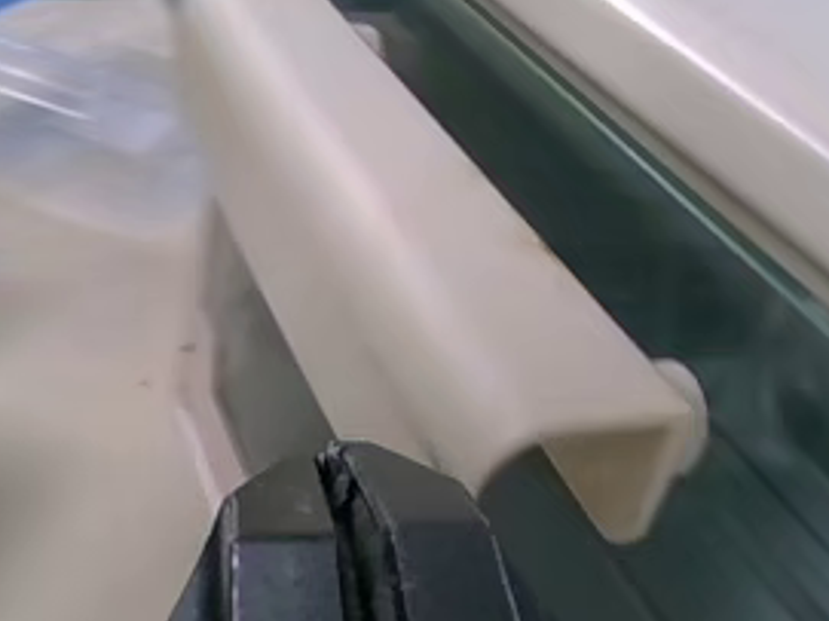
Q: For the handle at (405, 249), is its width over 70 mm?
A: no
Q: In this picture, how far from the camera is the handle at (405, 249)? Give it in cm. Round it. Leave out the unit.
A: 14
